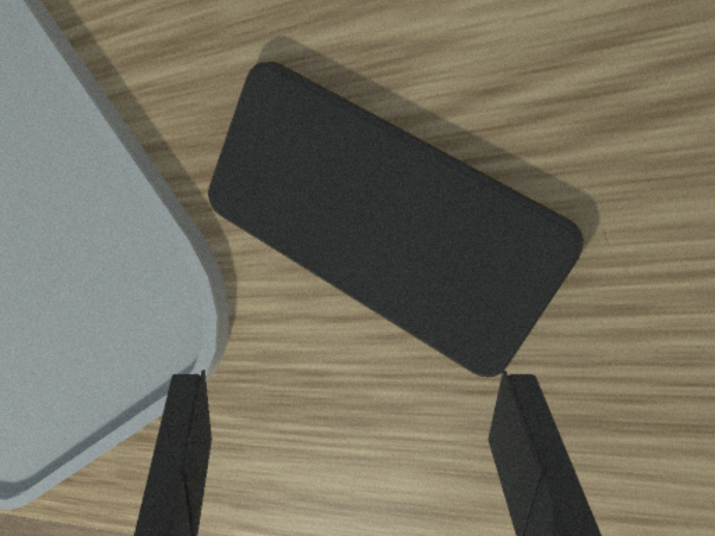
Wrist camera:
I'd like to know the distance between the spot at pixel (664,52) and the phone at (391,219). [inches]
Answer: 4.3 inches.
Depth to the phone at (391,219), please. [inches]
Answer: 10.8 inches.
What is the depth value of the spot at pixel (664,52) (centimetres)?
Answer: 23.0 centimetres.
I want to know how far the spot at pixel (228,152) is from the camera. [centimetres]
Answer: 29.4 centimetres.
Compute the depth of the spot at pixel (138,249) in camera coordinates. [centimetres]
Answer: 33.6 centimetres.
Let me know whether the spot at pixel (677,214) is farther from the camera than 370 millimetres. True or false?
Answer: False.
